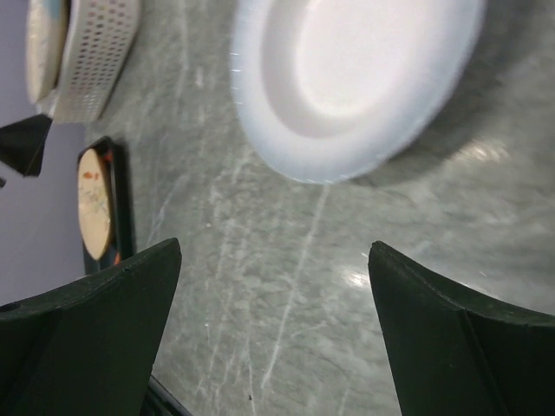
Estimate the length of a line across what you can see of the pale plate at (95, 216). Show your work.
Actual size ≈ 20.0 cm
Edges: (94, 151), (94, 259)
Size in pixels = 259 − 151 = 108 px
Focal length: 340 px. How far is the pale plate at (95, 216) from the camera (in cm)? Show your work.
Distance = focal length × actual size / size in pixels = 340 × 20.0 / 108 = 63.0 cm
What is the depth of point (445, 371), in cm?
7.7
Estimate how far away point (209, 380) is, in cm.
40.0
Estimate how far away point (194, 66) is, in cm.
38.4
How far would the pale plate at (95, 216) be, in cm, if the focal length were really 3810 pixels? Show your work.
Distance = focal length × actual size / size in pixels = 3810 × 20.0 / 108 = 705.6 cm
